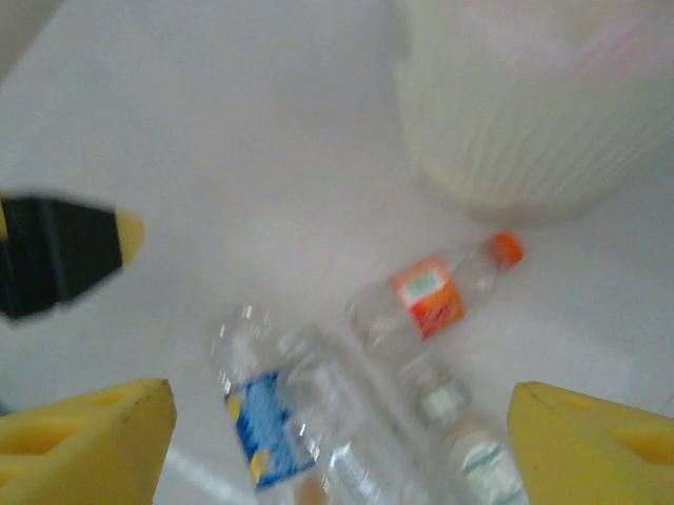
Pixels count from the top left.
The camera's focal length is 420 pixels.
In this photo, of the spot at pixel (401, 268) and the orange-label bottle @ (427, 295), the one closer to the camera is the orange-label bottle @ (427, 295).
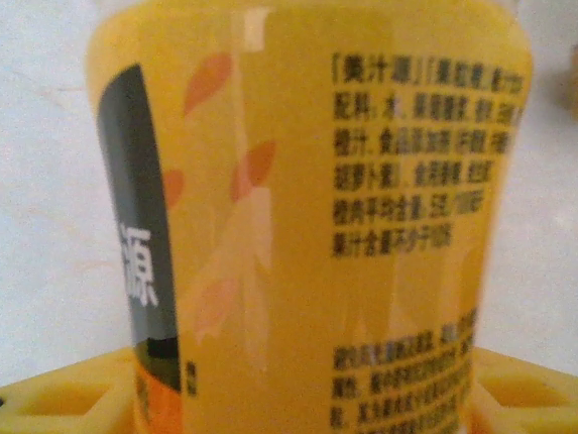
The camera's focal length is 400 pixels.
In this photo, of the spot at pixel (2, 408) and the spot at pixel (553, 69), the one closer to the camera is the spot at pixel (2, 408).
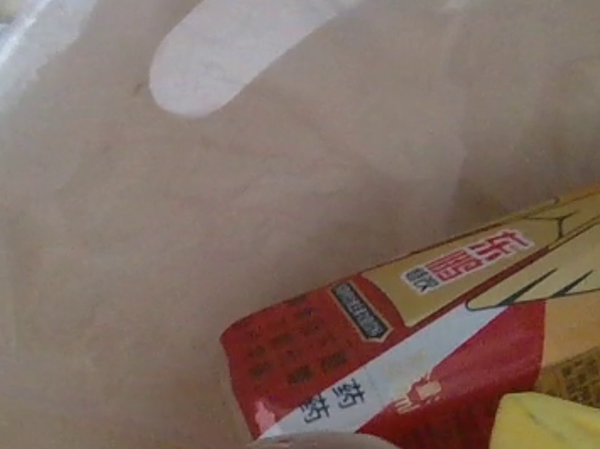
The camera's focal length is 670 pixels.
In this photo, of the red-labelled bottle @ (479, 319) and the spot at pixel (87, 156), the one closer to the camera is the spot at pixel (87, 156).
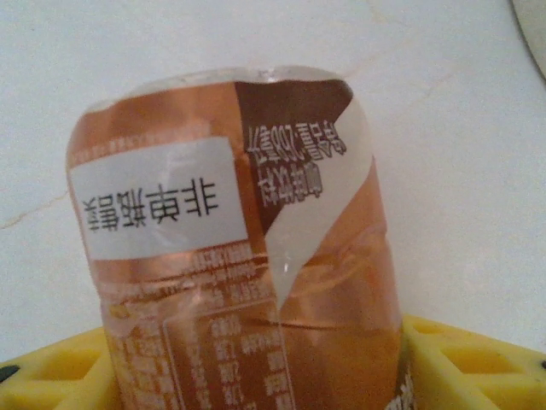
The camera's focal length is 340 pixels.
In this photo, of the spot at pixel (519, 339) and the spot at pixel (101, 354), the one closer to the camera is the spot at pixel (101, 354).
